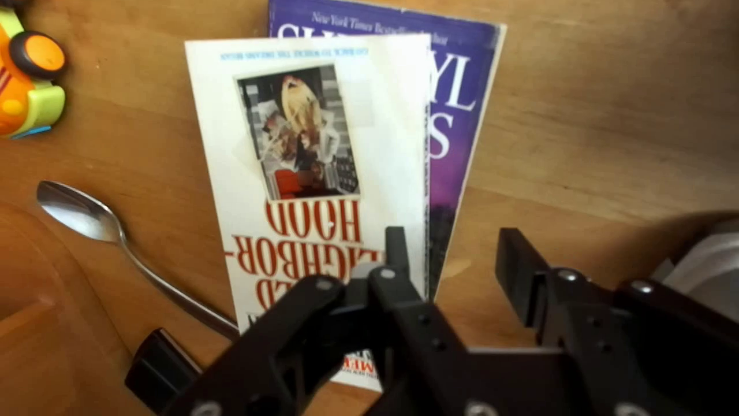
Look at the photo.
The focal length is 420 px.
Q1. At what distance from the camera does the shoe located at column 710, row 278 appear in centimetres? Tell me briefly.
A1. Depth: 16.1cm.

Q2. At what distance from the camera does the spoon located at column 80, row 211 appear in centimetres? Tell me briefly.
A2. Depth: 30.7cm.

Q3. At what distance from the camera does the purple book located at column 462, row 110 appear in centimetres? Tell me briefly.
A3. Depth: 16.9cm.

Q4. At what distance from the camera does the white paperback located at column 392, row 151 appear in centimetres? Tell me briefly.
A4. Depth: 17.6cm.

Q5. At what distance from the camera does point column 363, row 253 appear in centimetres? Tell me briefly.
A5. Depth: 19.7cm.

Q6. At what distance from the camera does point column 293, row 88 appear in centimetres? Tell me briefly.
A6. Depth: 17.7cm.

